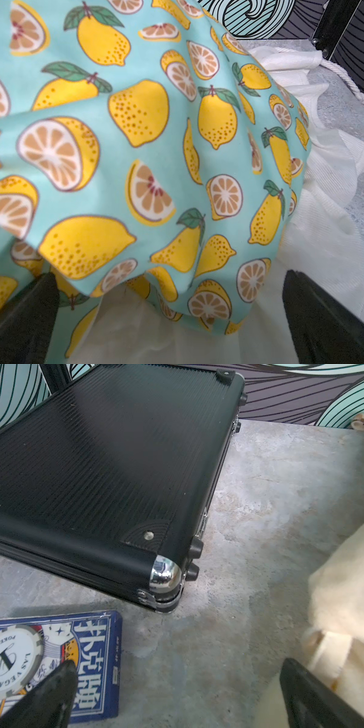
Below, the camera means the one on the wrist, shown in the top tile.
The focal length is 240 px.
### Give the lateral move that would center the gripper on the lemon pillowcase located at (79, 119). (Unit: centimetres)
2.7 cm left

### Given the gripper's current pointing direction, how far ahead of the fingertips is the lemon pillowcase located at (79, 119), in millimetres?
approx. 7 mm

